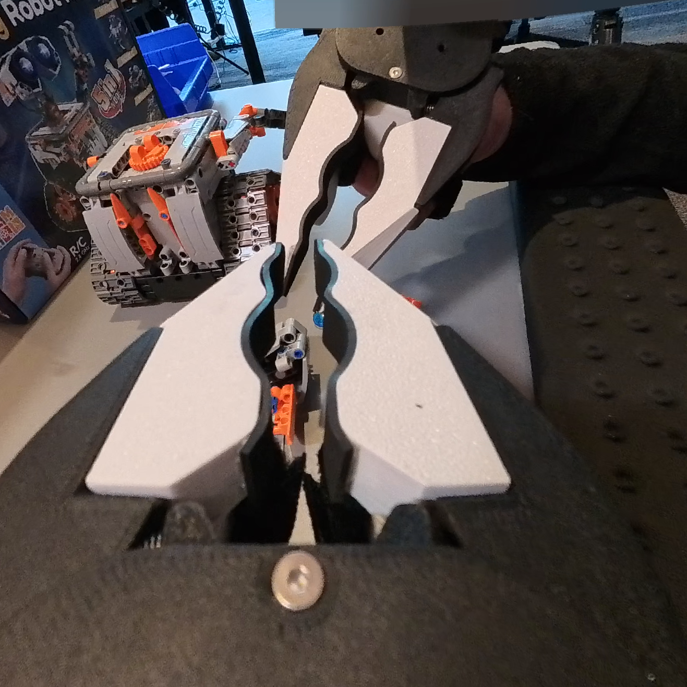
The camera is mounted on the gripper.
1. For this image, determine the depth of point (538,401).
0.237 meters
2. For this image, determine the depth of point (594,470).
0.202 meters
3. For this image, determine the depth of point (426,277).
0.314 meters
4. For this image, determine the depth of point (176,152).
0.255 meters
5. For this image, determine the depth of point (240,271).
0.110 meters
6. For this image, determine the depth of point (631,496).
0.195 meters
